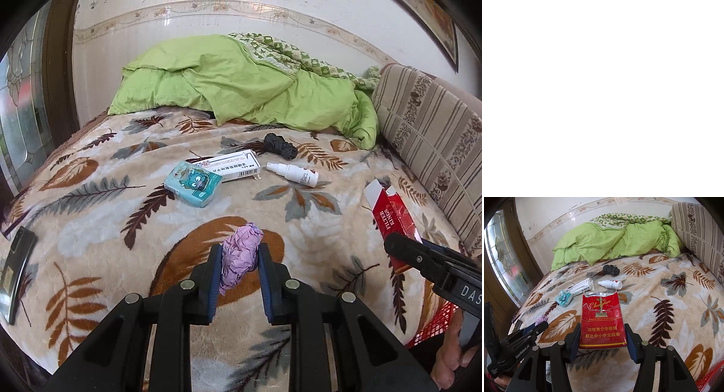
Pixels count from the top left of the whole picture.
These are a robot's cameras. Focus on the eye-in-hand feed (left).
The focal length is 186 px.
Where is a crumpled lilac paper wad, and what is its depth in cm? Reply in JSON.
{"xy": [240, 256], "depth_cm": 10.5}
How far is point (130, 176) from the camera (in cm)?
28.0
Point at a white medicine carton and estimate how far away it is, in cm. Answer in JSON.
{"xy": [232, 169], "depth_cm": 30.1}
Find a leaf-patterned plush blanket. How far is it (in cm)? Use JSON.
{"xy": [90, 217], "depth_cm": 19.9}
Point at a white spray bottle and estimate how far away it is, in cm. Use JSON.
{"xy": [293, 174], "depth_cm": 32.1}
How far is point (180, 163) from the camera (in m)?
0.28
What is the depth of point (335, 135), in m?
0.64
